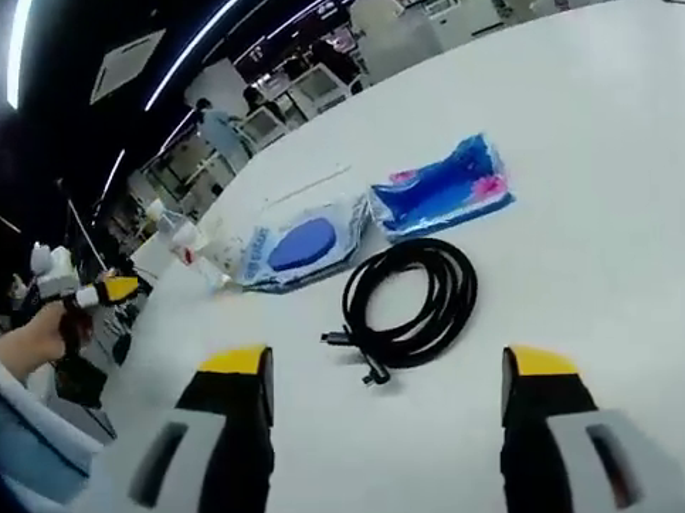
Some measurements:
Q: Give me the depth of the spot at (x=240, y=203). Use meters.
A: 0.793 meters
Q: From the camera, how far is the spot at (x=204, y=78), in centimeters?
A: 466.8 centimeters
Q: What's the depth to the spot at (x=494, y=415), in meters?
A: 0.134 meters
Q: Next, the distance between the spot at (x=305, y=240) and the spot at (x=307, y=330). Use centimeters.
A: 13.2 centimeters
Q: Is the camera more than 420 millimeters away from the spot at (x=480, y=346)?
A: no
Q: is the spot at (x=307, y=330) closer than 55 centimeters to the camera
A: yes
